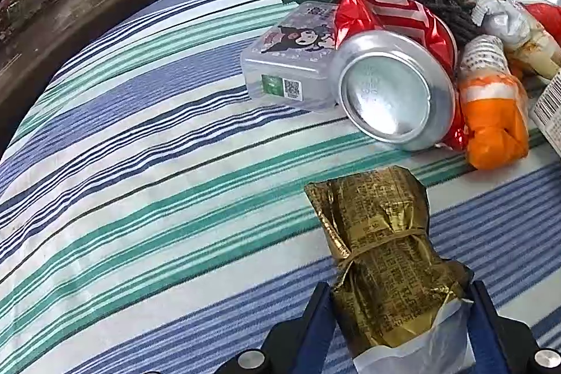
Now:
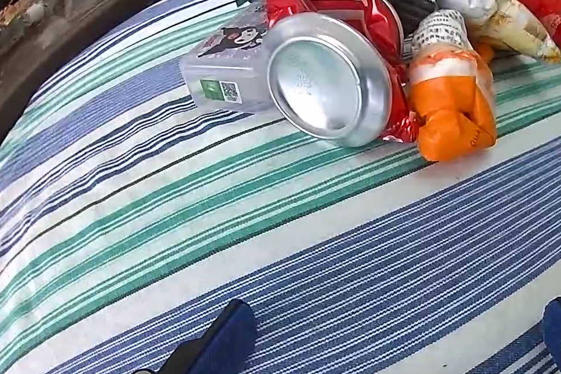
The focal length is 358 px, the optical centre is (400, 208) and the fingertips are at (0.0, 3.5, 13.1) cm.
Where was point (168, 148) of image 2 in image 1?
[226, 137]
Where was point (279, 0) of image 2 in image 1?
[349, 11]
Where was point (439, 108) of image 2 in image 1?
[488, 125]
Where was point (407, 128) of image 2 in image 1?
[459, 138]
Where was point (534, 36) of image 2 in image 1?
[558, 65]
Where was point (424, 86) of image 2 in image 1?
[475, 105]
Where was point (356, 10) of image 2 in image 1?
[418, 29]
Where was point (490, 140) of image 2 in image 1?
[523, 152]
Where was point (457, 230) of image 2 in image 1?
[499, 226]
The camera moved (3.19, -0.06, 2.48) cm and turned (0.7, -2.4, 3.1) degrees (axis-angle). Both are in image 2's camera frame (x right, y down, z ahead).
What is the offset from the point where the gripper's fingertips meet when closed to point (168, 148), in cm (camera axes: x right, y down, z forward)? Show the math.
Same point in image 1: (226, 137)
Lens distortion: too large to triangulate
Depth ≈ 15.6 cm
Right of the camera ≈ -12.1 cm
Down from the camera ≈ -3.1 cm
From the fingertips = (right, down, depth) - fingertips = (-12.1, -3.1, 15.6) - (0.0, 3.5, 13.1) = (-12.1, -6.6, 2.5) cm
Between the fingers? no
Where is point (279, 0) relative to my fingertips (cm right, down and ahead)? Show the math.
Same point in image 1: (349, 11)
Lens distortion: too large to triangulate
Depth ≈ 13.6 cm
Right of the camera ≈ -5.5 cm
Down from the camera ≈ -9.5 cm
From the fingertips = (right, down, depth) - fingertips = (-5.5, -9.5, 13.6) - (0.0, 3.5, 13.1) = (-5.5, -13.0, 0.5) cm
Between the fingers? no
